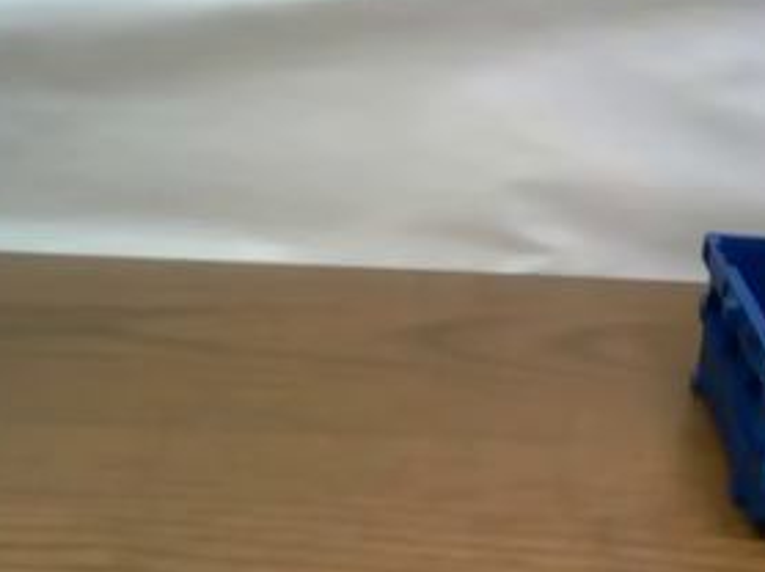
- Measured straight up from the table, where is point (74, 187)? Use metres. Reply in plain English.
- Point (74, 187) is 0.048 m above the table.
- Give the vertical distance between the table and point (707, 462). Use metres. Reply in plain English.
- Point (707, 462) is 0.000 m above the table.
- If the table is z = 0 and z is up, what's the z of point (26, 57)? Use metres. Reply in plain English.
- Measured up from the table, point (26, 57) is at 0.126 m.
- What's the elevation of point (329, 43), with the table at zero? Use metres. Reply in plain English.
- Relative to the table, the height of point (329, 43) is 0.143 m.
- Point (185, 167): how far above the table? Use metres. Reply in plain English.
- Point (185, 167) is 0.065 m above the table.
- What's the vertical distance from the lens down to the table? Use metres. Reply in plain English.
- The lens's height over the table is 0.249 m.
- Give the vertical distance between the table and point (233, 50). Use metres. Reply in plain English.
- Relative to the table, the height of point (233, 50) is 0.136 m.
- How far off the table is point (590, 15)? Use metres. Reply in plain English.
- Relative to the table, the height of point (590, 15) is 0.166 m.
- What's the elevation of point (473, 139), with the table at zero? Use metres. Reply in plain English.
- Point (473, 139) is 0.092 m above the table.
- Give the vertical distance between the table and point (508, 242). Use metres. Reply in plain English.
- Relative to the table, the height of point (508, 242) is 0.026 m.
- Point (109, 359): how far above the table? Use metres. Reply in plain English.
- Relative to the table, the height of point (109, 359) is 0.000 m.
